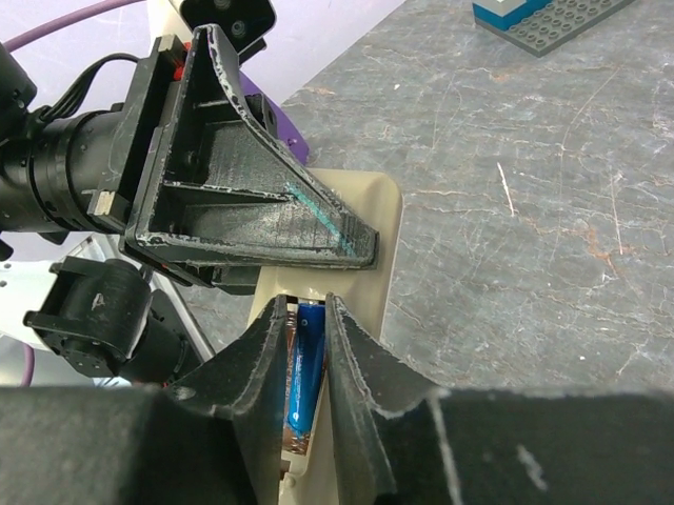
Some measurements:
What depth does the camera see the blue battery at (306, 368) at? I need it in centimeters. Tell me briefly. Maybe 14.7 cm.
How far away does point (636, 193) sit from the point where this was shot? I need it in centimeters. Answer in a sentence. I'd say 38.5 cm.
Determine the distance from point (636, 193) to the blue battery at (306, 368). I need it in centimeters. Tell me briefly. Around 36.0 cm.
